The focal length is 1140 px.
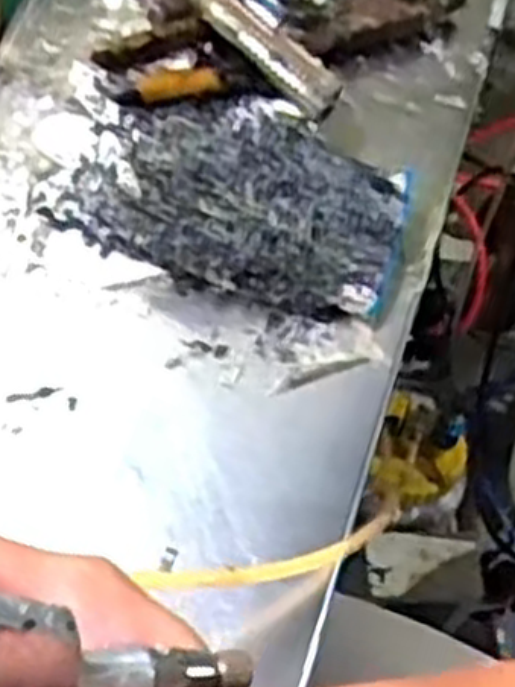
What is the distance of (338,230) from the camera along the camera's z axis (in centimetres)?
53.9

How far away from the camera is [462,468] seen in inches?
40.96

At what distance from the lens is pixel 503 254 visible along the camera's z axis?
1.242 meters

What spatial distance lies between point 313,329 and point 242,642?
0.481ft

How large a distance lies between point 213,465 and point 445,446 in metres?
0.590

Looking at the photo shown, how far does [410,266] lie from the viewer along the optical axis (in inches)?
21.32

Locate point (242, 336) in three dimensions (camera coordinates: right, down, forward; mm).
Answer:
(-7, -2, 513)

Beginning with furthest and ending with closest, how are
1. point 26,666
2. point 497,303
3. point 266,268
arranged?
point 497,303, point 266,268, point 26,666

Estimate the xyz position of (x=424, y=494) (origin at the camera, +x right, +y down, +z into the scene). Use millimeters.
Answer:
(150, 136, 1029)

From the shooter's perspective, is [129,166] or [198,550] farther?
[129,166]

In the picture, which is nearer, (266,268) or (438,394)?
(266,268)

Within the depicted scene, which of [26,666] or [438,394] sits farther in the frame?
[438,394]

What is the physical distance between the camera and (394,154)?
58.7cm

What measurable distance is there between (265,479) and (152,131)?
18.8 cm

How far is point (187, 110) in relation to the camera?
57.5 centimetres

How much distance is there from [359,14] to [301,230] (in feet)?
0.444

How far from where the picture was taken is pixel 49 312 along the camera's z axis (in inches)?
20.10

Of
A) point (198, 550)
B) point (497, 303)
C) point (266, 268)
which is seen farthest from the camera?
point (497, 303)

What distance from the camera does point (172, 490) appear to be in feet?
1.542

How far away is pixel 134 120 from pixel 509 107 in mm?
1314

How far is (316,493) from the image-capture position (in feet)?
1.596

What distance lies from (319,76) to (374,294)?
0.108 metres

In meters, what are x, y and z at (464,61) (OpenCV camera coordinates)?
(0.105, -0.142, 0.623)
